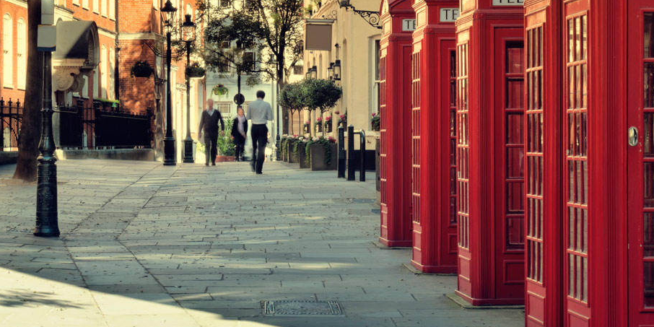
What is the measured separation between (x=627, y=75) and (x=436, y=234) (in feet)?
15.2

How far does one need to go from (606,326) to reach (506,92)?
2771 millimetres

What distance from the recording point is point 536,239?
283 inches

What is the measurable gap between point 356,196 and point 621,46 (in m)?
14.0

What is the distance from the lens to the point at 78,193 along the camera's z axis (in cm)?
2124

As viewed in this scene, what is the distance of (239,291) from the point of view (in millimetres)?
9477

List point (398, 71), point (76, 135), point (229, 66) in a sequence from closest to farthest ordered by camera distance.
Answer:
point (398, 71), point (76, 135), point (229, 66)

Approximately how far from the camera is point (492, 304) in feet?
28.4

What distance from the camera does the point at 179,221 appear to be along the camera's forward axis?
15.8 m

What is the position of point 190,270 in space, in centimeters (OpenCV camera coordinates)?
(-122, 96, 1081)

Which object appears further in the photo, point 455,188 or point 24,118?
point 24,118

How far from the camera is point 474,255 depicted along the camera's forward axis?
8.60 meters

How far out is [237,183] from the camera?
24.3 meters

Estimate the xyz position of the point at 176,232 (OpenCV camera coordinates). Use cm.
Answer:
(-179, 83, 1438)

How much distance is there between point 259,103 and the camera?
92.2 feet

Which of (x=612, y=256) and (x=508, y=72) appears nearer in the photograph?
(x=612, y=256)

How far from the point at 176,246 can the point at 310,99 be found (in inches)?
791

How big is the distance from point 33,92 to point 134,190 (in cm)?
263

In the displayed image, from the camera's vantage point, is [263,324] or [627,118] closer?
[627,118]

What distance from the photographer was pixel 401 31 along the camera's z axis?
12.3 meters

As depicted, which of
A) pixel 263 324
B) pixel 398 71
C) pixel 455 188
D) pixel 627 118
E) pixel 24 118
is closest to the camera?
pixel 627 118

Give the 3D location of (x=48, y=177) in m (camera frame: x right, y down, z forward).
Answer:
(-3.12, 0.16, 13.44)

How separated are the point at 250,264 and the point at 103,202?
885cm
